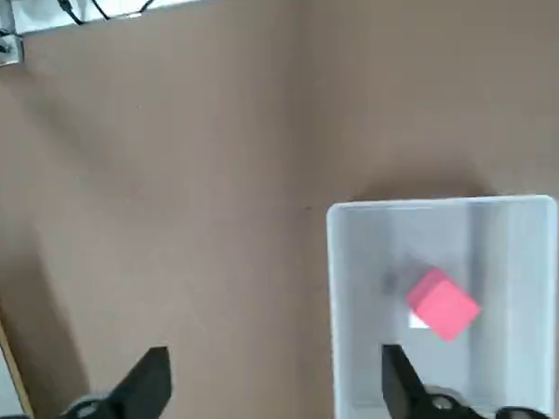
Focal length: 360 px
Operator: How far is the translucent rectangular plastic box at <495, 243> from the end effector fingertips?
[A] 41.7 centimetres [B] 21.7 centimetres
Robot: [A]
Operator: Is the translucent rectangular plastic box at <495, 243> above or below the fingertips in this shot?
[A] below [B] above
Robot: [B]
